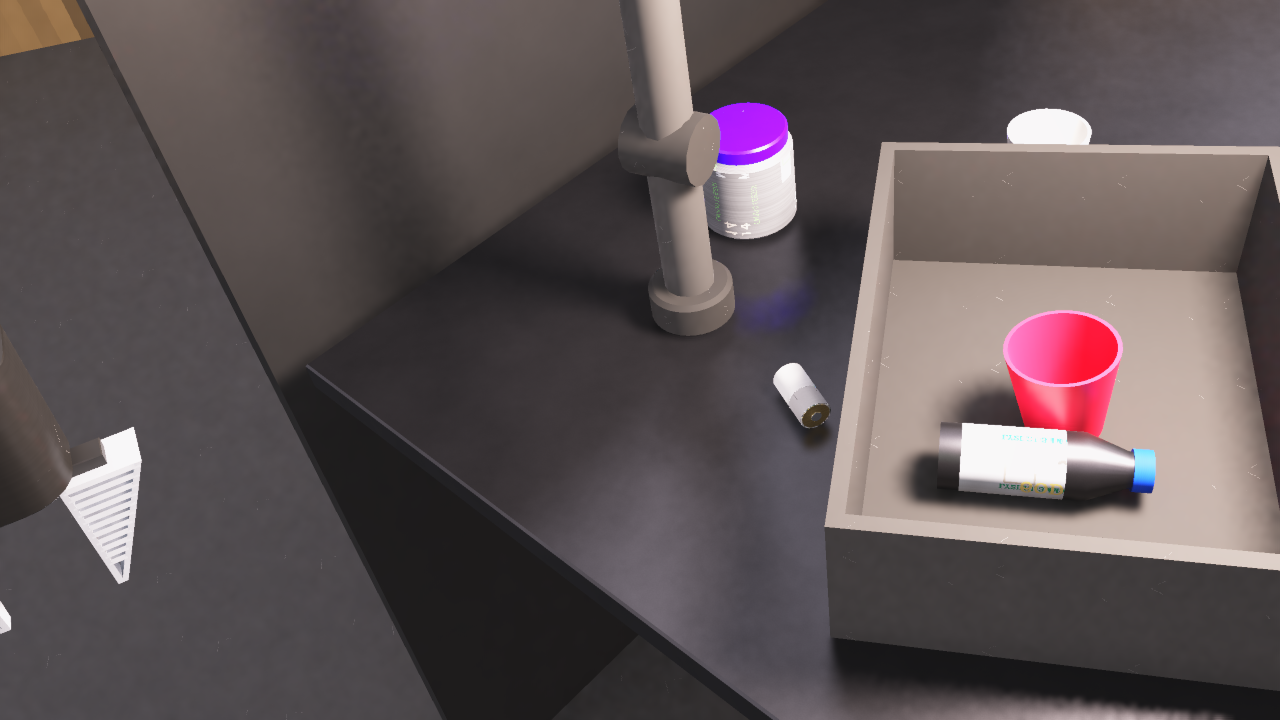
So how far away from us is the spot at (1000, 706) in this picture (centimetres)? 73.5cm
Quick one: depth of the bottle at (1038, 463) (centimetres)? 80.9cm
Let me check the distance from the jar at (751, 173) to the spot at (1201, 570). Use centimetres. 52.3cm
